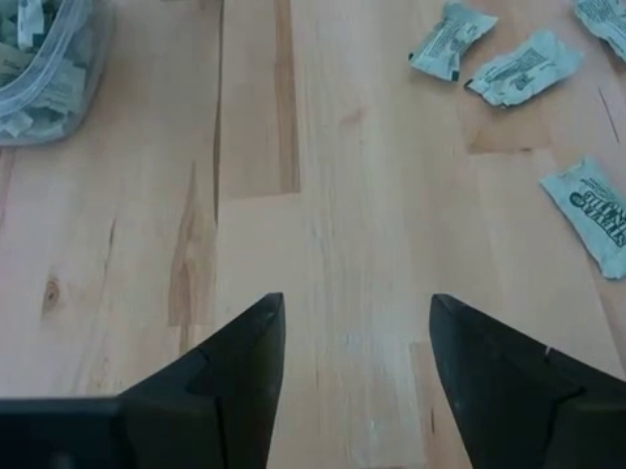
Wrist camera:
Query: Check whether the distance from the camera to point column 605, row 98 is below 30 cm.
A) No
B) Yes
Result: B)
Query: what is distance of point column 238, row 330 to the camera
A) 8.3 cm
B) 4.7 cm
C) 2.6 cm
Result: A)
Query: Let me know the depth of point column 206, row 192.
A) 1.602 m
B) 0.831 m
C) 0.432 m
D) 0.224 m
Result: D)
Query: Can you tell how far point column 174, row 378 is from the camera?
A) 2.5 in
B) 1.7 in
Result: A)
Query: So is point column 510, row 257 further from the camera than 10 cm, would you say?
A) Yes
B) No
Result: A)
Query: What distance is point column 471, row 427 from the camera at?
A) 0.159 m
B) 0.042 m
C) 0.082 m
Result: C)
